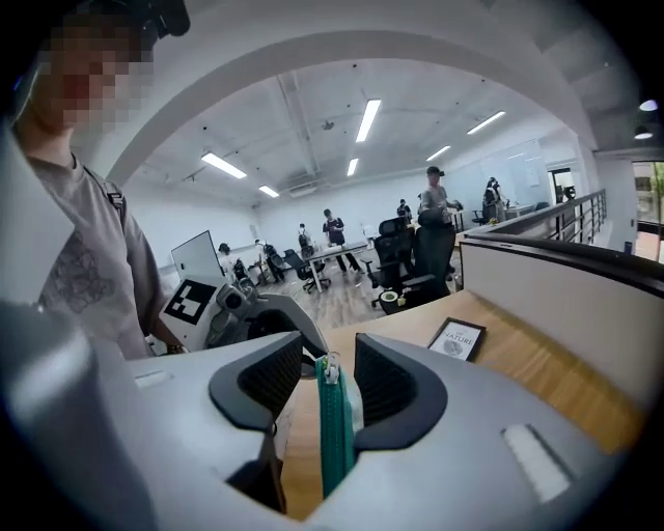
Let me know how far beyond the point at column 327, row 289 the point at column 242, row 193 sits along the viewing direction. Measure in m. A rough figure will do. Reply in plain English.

Something like 1.3m.

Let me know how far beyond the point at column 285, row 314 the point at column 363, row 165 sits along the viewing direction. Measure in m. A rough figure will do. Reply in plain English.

Something like 4.9m.

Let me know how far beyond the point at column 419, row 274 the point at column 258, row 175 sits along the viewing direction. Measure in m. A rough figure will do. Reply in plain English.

Something like 2.7m.

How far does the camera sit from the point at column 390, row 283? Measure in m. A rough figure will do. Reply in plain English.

Close to 1.7m.

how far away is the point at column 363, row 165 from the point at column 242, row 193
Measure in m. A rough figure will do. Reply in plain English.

4.3m or so.

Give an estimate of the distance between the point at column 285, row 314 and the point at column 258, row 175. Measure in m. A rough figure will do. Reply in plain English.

Looks like 5.1m.

